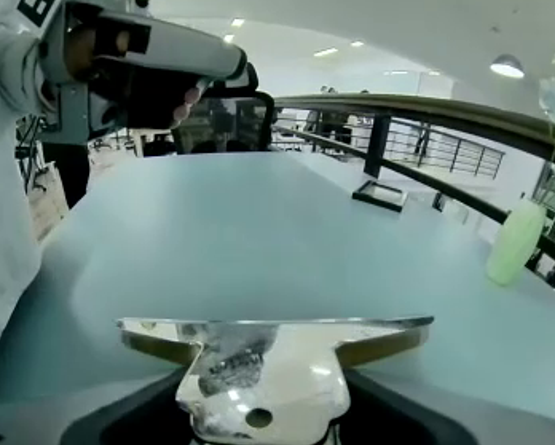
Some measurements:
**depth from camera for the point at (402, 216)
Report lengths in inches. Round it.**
18 inches, roughly.

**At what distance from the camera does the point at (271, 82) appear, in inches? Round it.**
Depth: 187 inches.

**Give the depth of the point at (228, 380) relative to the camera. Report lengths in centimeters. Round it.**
Roughly 7 centimeters from the viewpoint.

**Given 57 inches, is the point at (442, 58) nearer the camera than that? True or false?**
False.

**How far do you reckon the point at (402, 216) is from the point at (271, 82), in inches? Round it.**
I'd say 205 inches.

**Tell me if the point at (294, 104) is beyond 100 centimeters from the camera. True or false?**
True.

